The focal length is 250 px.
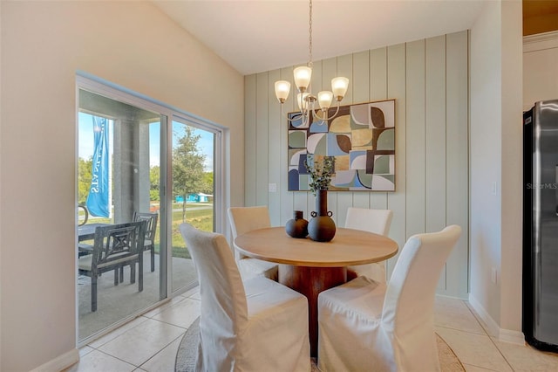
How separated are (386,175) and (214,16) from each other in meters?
2.40

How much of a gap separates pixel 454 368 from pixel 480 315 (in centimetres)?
94

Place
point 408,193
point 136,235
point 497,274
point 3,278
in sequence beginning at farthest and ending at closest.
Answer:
point 408,193 → point 136,235 → point 497,274 → point 3,278

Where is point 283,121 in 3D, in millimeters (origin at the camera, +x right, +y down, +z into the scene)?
(65, -865, 3402)

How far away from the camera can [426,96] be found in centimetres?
274

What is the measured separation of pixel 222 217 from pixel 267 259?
2.14 m

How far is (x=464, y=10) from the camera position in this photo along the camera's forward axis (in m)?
2.30

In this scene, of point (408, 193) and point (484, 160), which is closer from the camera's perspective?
point (484, 160)

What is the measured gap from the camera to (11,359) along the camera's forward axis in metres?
1.39

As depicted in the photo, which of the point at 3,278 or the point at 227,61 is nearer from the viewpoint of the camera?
the point at 3,278

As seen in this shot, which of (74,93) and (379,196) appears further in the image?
(379,196)

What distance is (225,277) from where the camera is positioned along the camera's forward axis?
1.20 meters

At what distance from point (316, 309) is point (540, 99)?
8.40 feet

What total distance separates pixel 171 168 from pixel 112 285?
1167mm

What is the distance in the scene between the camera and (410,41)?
9.11 ft

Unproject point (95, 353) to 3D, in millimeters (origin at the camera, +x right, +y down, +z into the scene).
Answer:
(-1279, 1164, 1758)

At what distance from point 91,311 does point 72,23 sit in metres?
2.09

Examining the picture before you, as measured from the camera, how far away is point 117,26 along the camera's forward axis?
76.9 inches

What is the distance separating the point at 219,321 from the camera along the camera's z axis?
131 centimetres

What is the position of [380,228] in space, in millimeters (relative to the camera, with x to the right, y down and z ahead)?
(921, 384, 2287)

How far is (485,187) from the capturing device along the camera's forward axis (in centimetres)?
219

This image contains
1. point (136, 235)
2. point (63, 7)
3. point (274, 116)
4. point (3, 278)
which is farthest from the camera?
point (274, 116)

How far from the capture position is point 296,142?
3301mm
